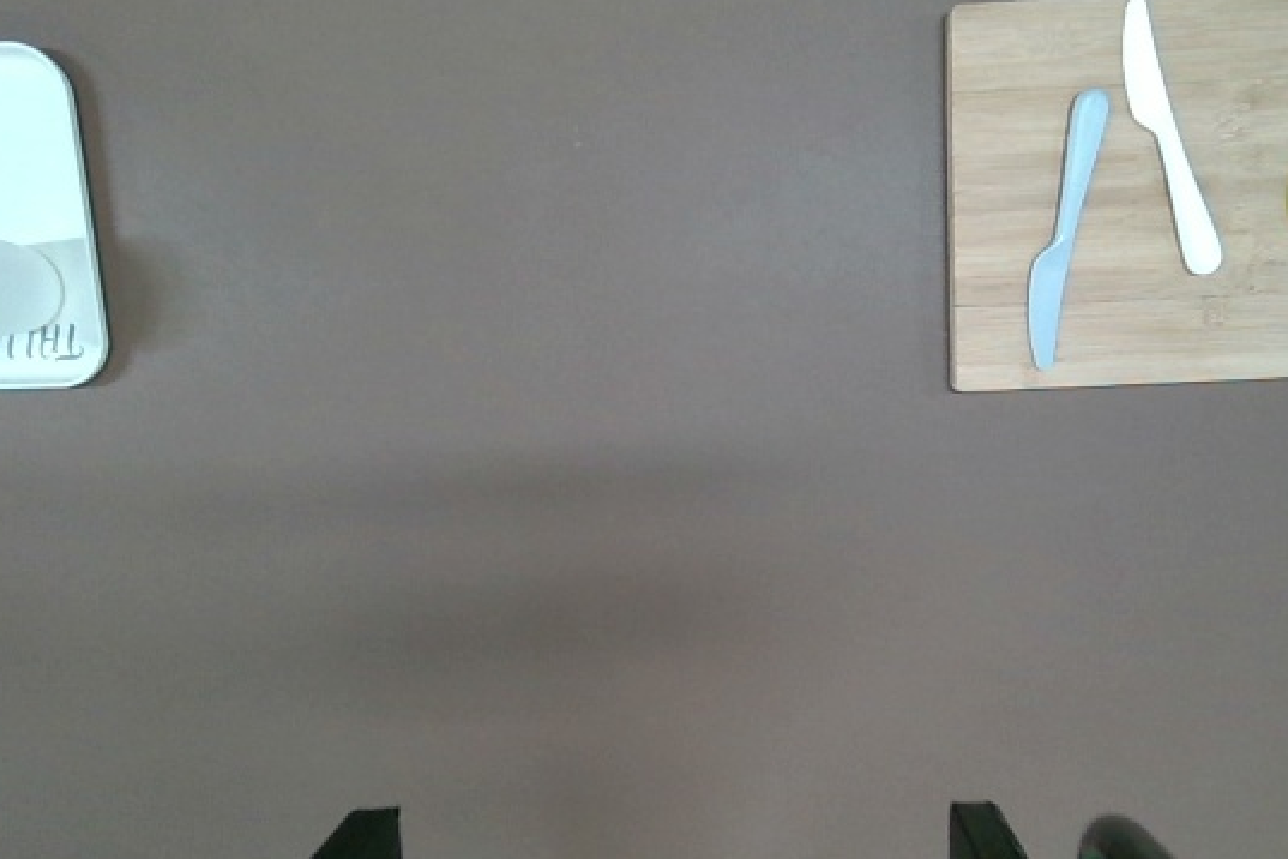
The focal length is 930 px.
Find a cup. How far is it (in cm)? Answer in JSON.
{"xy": [15, 296], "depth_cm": 62.0}
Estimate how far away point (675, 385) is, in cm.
62.5
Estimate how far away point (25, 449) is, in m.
0.65
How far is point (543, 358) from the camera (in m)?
0.62
